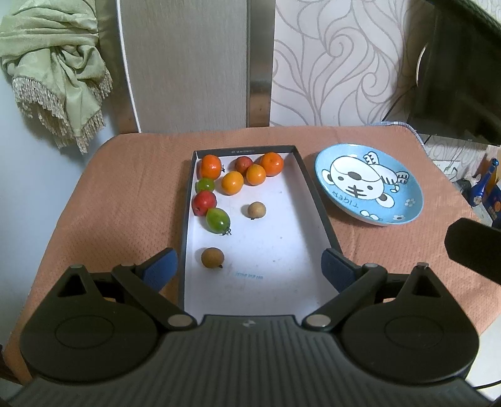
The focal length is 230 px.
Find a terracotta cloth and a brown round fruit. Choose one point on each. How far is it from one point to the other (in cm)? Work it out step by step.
Terracotta cloth: pixel (124, 209), depth ≈ 33.7 cm
Brown round fruit: pixel (213, 257), depth ≈ 26.3 cm
Offset across the image ≈ 16.6 cm
Depth offset = 33.7 - 26.3 = 7.4 cm
Distance = sqrt(offset across the image^2 + depth offset^2) = sqrt(16.6^2 + 7.4^2) = 18.2 cm
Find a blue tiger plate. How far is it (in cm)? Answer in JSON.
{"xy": [362, 180], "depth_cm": 39.4}
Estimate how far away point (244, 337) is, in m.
0.05
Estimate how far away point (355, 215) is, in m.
0.30
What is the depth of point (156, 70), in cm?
44.8
